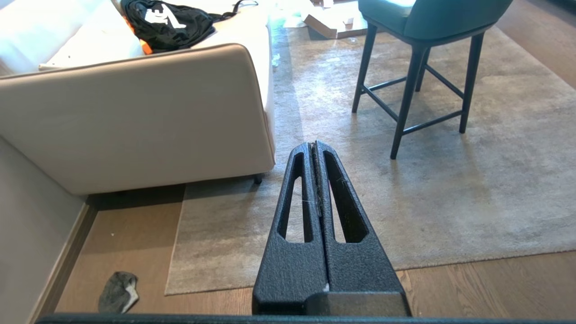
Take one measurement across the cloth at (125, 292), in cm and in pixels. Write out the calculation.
Real size ≈ 12.9 cm
Endpoints: (102, 291), (138, 293)
Apparent size = sqrt((138 - 102)^2 + (293 - 291)^2) = 36 px
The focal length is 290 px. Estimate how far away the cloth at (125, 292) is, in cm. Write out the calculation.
Distance = focal length * real size / apparent size = 290 * 12.9 / 36 = 103.9 cm
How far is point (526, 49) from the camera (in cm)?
174.7
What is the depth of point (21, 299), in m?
0.95
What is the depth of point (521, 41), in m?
1.82
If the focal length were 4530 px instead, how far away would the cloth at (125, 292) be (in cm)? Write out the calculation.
Distance = focal length * real size / apparent size = 4530 * 12.9 / 36 = 1623.2 cm
